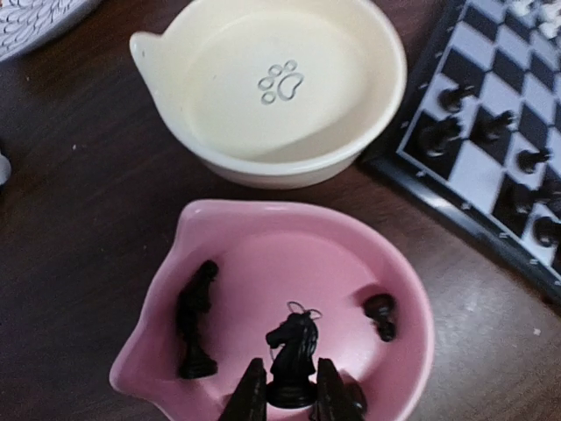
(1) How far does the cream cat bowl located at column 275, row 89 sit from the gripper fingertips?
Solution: 138 millimetres, roughly.
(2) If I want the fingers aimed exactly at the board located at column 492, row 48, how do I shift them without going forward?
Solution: 144 millimetres to the right and 135 millimetres up to line up with the board.
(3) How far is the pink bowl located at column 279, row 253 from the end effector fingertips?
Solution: About 63 millimetres straight-line.
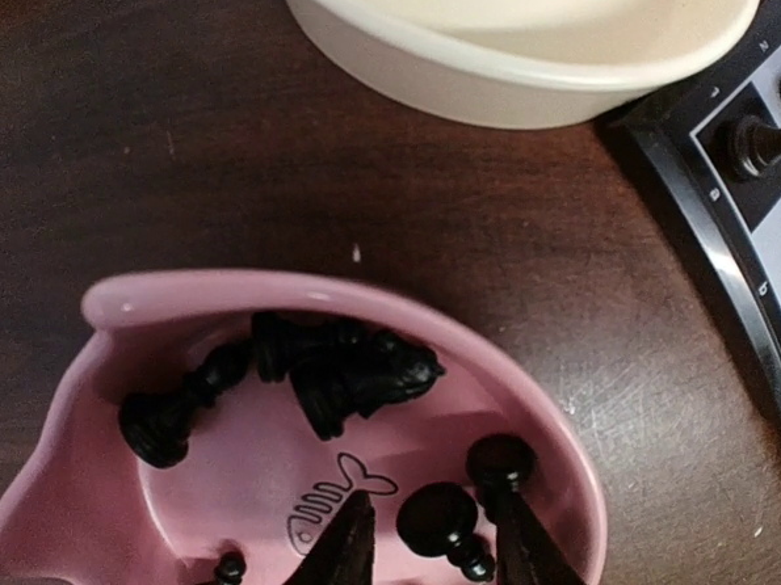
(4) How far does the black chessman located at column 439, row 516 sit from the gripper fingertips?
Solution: 2 millimetres, roughly.
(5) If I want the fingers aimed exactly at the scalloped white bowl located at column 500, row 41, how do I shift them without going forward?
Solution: 14 millimetres to the right and 100 millimetres up to line up with the scalloped white bowl located at column 500, row 41.
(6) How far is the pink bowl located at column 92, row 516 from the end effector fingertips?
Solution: About 86 millimetres straight-line.
